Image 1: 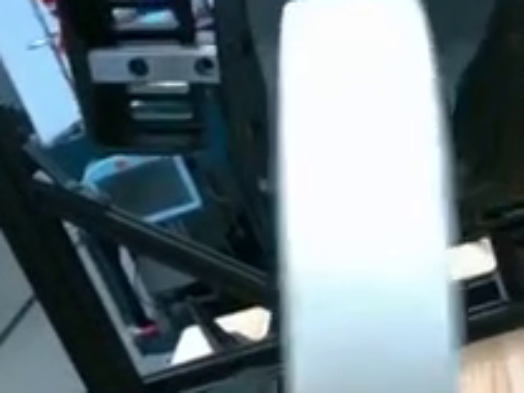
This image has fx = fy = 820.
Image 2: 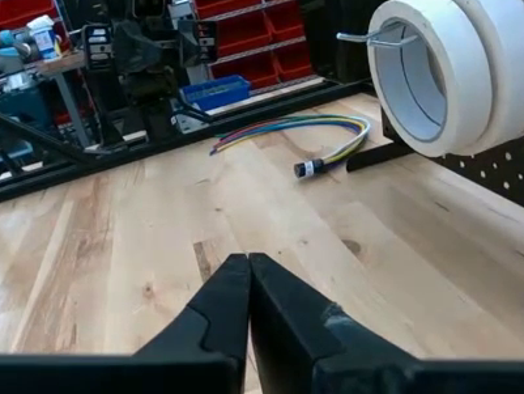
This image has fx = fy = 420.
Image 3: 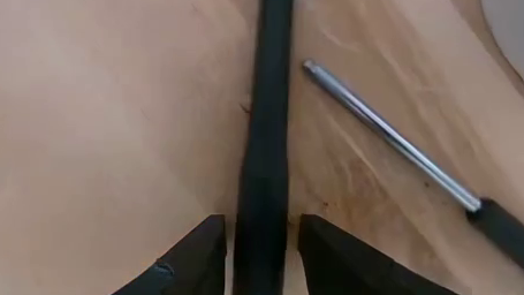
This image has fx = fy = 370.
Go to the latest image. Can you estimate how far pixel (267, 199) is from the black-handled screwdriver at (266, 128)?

0.7 inches

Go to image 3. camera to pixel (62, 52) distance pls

3.8 inches

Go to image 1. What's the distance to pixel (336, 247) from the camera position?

3.6 inches

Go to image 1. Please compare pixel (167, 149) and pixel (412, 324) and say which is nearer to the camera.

pixel (412, 324)

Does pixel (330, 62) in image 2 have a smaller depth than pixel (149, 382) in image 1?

yes

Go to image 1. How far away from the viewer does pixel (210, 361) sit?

28.8 inches

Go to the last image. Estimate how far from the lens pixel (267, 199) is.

3.8 inches

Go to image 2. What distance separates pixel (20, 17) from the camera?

148.5 inches

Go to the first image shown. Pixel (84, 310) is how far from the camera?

26.1 inches

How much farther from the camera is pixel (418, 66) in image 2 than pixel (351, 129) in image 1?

8.4 inches

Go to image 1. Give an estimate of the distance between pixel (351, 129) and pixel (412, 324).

1.0 inches

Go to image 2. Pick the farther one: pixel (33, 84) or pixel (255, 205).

pixel (33, 84)

